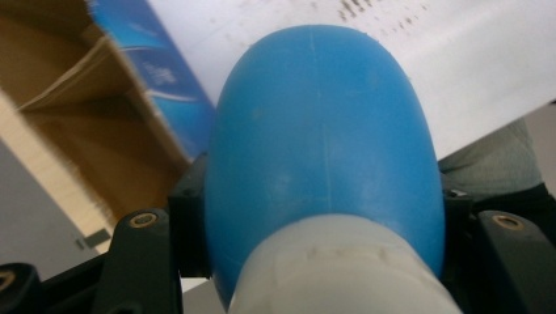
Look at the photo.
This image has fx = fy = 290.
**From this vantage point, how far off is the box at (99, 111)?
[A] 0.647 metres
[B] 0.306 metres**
B

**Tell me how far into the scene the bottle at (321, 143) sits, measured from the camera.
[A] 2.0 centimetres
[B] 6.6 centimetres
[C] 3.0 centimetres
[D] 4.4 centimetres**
B

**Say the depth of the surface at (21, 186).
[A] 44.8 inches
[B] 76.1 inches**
A

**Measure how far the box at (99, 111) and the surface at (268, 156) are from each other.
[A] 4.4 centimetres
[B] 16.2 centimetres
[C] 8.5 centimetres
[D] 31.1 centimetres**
D

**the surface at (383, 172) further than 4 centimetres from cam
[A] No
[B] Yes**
B

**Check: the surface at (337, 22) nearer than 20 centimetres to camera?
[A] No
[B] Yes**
A

